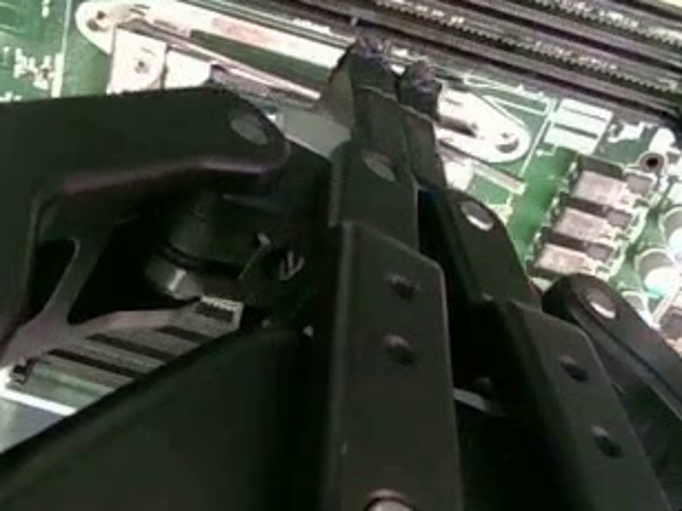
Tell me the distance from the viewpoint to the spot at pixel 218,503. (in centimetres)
about 6.9 cm
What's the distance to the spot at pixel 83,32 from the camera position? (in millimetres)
about 187 mm
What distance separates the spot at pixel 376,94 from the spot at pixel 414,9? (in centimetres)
about 4.6 cm
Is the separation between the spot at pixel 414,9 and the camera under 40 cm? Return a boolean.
true
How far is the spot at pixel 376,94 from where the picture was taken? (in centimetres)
about 14.2 cm
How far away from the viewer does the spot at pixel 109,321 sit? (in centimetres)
about 10.3 cm
